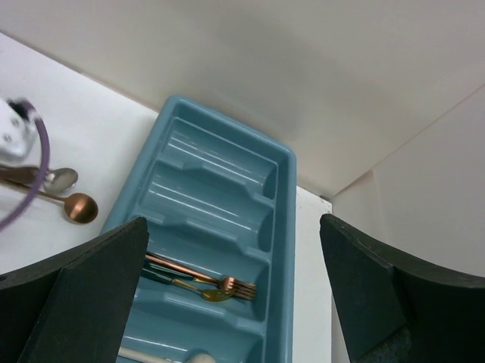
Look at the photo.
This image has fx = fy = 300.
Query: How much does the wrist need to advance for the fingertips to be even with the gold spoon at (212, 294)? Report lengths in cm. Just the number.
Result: 9.2
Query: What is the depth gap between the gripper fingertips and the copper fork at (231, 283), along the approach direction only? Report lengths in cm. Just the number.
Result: 11.2
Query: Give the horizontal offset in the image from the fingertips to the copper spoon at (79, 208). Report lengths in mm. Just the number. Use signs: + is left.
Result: 255
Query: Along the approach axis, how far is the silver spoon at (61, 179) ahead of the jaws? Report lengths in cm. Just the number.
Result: 23.1
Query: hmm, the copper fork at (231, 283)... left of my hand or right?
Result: left
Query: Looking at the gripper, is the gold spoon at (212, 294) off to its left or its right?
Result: left
